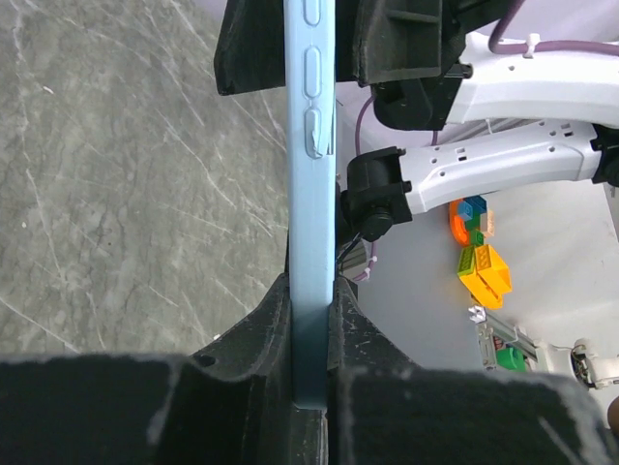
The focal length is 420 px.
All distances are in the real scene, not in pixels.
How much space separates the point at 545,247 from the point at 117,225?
1.510 m

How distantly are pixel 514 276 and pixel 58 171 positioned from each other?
168.8 centimetres

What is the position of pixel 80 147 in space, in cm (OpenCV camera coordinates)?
(-19.8, -7.4, 37.3)

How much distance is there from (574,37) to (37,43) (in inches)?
27.25

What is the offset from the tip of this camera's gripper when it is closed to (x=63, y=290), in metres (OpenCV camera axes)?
(-0.186, 0.025, 0.171)

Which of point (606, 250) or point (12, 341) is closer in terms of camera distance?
point (12, 341)

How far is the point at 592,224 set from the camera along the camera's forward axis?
4.392 ft

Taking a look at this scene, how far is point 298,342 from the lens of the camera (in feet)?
0.284

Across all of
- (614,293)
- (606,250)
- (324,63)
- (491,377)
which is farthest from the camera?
(614,293)

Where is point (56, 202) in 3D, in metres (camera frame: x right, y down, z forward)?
(-0.200, -0.023, 0.341)

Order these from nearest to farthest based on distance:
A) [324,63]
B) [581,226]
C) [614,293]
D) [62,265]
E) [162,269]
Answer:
[324,63] → [62,265] → [162,269] → [581,226] → [614,293]

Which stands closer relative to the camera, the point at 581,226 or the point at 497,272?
the point at 497,272

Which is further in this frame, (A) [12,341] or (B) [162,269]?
(B) [162,269]

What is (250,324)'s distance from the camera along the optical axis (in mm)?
98

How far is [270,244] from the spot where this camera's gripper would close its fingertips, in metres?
0.348

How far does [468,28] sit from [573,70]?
4.26 inches

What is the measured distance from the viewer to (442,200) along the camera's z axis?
452mm

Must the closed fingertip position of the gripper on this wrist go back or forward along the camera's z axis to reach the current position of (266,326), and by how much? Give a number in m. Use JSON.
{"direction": "back", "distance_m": 0.054}

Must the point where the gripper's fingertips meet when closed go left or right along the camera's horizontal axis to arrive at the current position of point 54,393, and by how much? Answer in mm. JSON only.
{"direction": "left", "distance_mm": 23}

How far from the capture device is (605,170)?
38.8cm

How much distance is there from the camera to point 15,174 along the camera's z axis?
1.076 ft

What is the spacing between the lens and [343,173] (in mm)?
674

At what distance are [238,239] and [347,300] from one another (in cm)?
35.9

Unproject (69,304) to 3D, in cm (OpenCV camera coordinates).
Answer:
(-17.9, 5.4, 32.0)

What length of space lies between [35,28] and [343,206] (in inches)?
13.55

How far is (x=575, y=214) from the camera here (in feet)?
4.221

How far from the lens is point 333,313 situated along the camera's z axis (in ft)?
0.347
